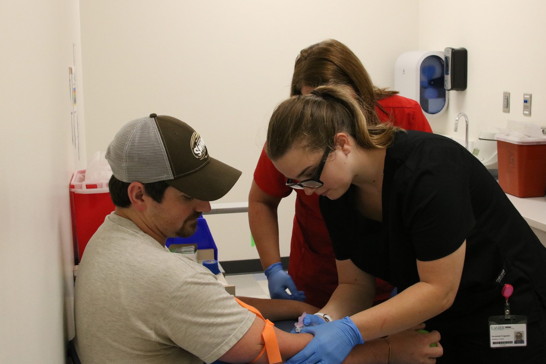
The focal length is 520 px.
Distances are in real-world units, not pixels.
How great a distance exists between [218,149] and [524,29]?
240cm

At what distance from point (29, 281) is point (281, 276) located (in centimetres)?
110

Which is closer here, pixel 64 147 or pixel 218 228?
pixel 64 147

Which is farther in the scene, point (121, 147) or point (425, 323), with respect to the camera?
point (425, 323)

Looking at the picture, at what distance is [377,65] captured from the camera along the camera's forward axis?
178 inches

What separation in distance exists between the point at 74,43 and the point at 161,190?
1.93m

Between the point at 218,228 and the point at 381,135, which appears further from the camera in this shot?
the point at 218,228

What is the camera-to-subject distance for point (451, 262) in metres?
1.17

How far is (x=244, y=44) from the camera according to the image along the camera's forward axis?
421 centimetres

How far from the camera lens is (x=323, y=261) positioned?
1.91 meters

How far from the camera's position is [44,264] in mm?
1053

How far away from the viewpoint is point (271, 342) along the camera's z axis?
117 centimetres

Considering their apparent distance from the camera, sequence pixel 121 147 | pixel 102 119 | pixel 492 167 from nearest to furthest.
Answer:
pixel 121 147 → pixel 492 167 → pixel 102 119

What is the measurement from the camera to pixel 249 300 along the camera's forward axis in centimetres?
160

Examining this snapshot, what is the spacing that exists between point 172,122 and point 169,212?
8.7 inches

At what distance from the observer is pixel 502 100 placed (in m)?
3.56

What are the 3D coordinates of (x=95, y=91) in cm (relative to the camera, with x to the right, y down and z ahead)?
(-138, -71, 402)

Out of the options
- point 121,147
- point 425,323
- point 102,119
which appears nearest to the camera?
point 121,147

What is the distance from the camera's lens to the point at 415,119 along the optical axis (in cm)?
188

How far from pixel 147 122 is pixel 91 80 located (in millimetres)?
3040

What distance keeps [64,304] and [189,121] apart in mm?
2905

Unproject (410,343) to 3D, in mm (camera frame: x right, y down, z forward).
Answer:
(351, 413, 1324)

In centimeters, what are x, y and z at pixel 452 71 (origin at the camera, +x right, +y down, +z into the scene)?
(138, -85, 396)
